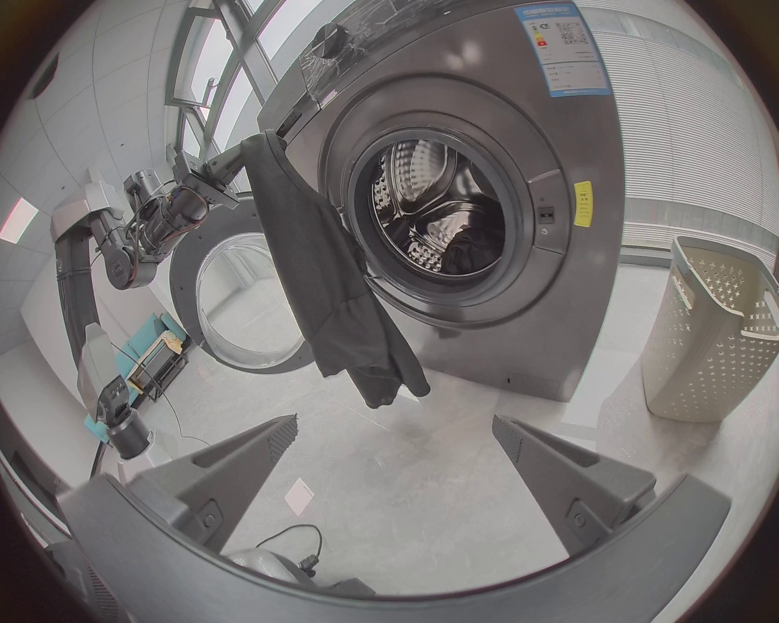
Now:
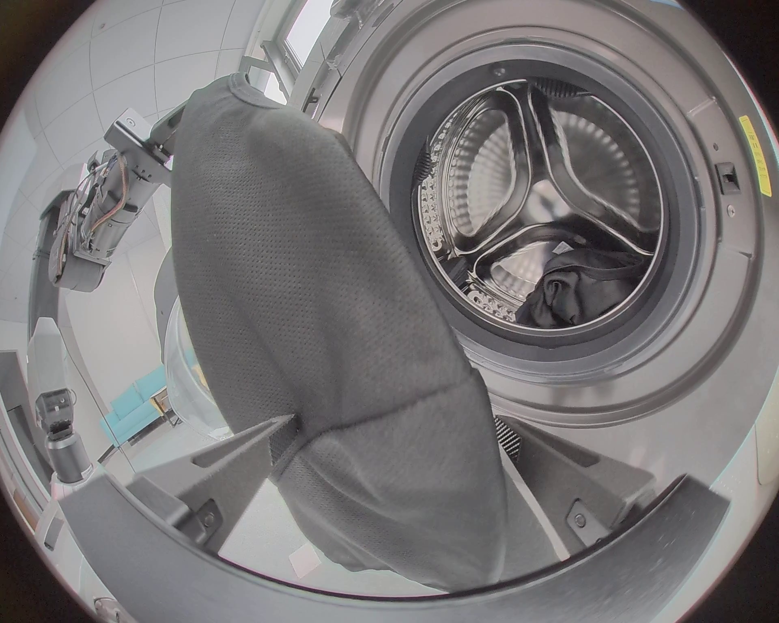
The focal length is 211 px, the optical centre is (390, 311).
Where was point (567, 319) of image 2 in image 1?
[464, 269]
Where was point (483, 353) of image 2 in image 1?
[411, 288]
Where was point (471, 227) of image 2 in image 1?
[413, 195]
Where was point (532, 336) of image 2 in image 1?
[441, 279]
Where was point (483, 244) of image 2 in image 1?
[422, 208]
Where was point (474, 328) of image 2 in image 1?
[406, 273]
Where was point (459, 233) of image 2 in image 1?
[404, 198]
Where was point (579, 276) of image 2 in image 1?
[470, 246]
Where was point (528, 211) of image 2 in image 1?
[455, 188]
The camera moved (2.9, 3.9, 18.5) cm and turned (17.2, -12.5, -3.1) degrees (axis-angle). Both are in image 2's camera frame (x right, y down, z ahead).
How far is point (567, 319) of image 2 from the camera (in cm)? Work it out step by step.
Same point in image 1: (464, 269)
Lens distortion: too large to triangulate
Depth: about 22.5 cm
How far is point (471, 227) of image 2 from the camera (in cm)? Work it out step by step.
Same point in image 1: (413, 195)
Lens distortion: too large to triangulate
Depth: about 47.8 cm
